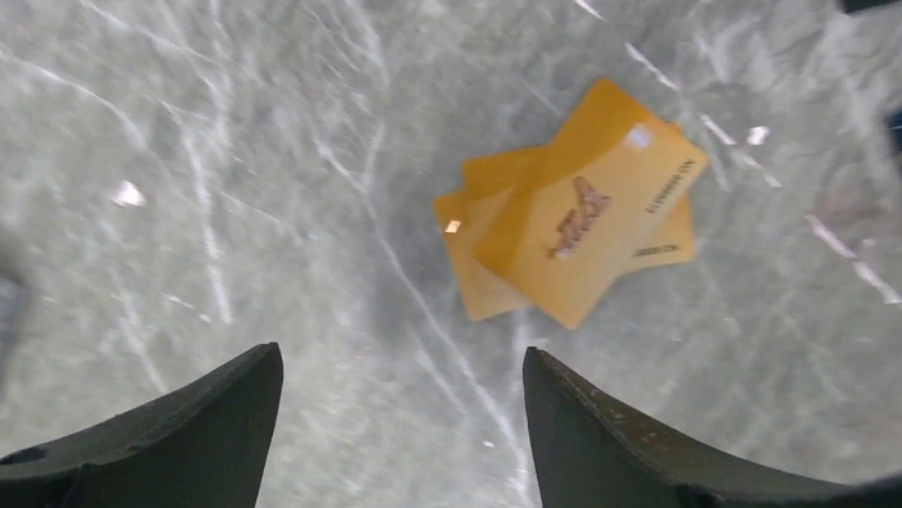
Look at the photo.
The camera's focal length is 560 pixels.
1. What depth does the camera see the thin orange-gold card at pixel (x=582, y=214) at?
about 22 cm
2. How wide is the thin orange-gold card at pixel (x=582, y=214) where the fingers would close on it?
about 5 cm
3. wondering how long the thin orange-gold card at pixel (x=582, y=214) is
about 8 cm
